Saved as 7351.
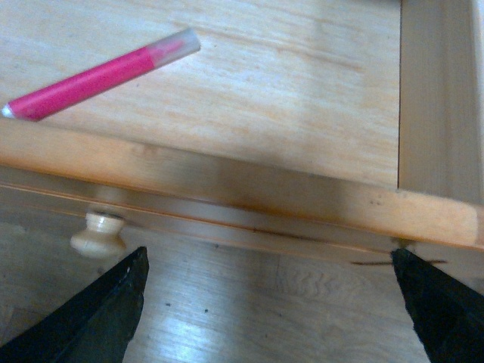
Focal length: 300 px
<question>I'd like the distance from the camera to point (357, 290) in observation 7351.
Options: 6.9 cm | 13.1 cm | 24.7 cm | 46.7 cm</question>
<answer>46.7 cm</answer>
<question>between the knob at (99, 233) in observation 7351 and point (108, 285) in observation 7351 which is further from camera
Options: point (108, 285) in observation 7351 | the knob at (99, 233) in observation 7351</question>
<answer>the knob at (99, 233) in observation 7351</answer>
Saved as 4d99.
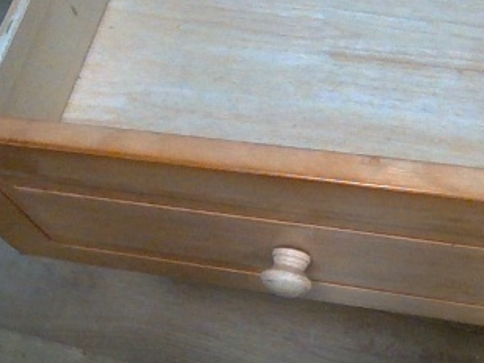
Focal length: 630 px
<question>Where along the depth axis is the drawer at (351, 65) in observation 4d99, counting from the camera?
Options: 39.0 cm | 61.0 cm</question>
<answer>39.0 cm</answer>
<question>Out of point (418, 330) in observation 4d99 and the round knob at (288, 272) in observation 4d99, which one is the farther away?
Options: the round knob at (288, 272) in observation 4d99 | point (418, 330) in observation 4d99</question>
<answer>point (418, 330) in observation 4d99</answer>
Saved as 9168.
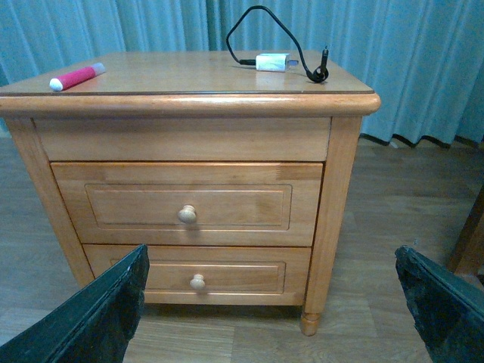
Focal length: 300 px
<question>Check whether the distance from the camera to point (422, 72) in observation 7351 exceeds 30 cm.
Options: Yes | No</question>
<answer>No</answer>
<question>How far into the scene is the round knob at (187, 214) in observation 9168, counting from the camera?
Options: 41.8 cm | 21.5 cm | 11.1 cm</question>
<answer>41.8 cm</answer>
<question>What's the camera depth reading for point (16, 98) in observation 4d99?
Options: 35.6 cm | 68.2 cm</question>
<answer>35.6 cm</answer>
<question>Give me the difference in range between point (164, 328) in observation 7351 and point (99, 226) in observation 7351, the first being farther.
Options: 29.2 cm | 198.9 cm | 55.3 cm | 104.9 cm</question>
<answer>29.2 cm</answer>
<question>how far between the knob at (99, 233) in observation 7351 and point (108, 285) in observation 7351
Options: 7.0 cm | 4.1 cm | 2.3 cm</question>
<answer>7.0 cm</answer>
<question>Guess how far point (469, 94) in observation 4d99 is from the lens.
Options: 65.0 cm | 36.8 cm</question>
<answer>36.8 cm</answer>
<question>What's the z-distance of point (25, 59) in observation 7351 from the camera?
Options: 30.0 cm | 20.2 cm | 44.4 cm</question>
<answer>20.2 cm</answer>
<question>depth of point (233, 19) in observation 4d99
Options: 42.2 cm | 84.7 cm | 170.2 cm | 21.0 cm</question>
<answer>42.2 cm</answer>
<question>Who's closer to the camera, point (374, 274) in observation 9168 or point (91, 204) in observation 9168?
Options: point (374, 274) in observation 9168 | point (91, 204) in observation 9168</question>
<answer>point (91, 204) in observation 9168</answer>
